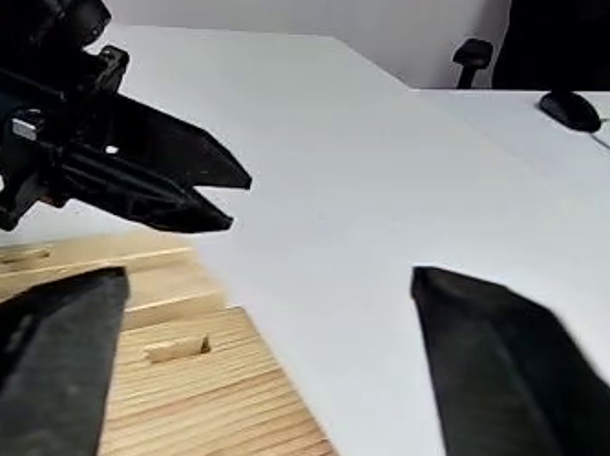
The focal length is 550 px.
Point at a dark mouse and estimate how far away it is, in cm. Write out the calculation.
Pixel: (572, 110)
Edges: (547, 95), (600, 127)
Apparent size = sqrt((600 - 547)^2 + (127 - 95)^2) = 62 px
True size ≈ 8.6 cm
Depth = focal length * true size / apparent size = 550 * 8.6 / 62 = 76.3 cm
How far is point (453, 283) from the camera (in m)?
0.090
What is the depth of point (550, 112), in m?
0.806
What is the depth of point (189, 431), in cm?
26.3
